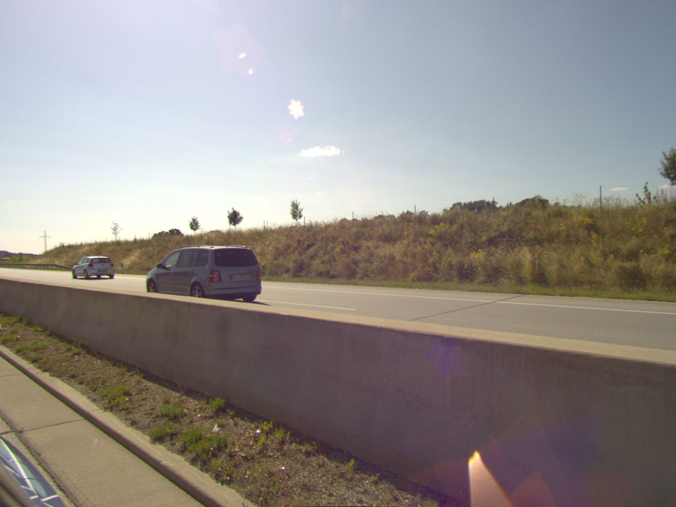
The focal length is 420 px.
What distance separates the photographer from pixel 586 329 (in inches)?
277

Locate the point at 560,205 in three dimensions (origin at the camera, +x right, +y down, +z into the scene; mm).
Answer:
(11113, -2335, 20747)

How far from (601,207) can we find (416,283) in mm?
9614

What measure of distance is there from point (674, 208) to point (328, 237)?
763 inches

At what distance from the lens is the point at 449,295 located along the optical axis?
13.7 meters

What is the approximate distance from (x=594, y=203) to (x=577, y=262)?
16.4ft

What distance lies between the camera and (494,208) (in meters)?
22.5

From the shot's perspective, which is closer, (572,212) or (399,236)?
(572,212)

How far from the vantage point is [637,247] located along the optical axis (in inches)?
632

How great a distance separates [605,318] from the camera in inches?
324

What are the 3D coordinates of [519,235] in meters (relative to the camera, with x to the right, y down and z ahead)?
(8.72, -0.86, 19.99)

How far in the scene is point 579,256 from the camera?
17172mm

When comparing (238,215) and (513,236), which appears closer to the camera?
(513,236)

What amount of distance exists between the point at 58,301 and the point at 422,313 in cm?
740

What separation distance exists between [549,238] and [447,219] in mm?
6466

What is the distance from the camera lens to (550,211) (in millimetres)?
21773

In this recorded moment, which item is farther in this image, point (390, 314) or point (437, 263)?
point (437, 263)

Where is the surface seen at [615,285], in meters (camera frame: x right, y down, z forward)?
(10.04, 1.14, 14.96)

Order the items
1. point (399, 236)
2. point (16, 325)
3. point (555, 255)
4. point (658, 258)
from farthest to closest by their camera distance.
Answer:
point (399, 236) → point (555, 255) → point (658, 258) → point (16, 325)

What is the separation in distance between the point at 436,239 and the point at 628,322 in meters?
15.8

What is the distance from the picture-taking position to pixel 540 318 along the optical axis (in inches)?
331

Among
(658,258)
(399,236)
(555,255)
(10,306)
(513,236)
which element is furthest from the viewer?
(399,236)

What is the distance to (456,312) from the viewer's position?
9.39 metres
